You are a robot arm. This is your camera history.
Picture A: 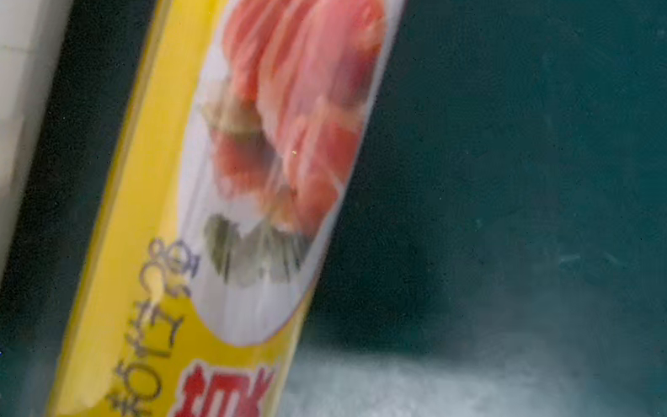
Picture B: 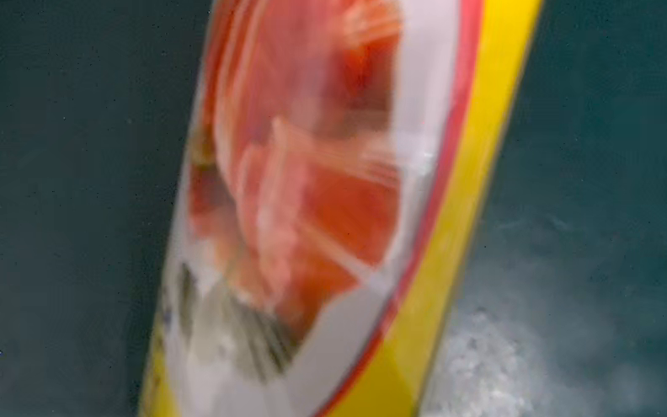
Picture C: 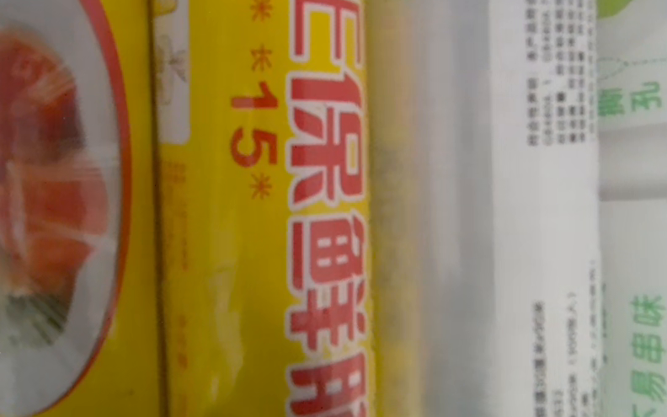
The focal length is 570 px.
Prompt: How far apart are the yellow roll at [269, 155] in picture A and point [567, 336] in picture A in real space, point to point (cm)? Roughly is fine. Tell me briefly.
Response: The distance is about 8 cm.

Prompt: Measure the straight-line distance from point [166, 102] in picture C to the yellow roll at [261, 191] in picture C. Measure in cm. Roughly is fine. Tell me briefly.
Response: Somewhere around 2 cm.

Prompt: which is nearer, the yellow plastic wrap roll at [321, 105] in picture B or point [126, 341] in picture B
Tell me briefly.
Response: That would be the yellow plastic wrap roll at [321, 105] in picture B.

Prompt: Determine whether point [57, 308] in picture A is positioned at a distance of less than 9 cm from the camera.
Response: Nope.

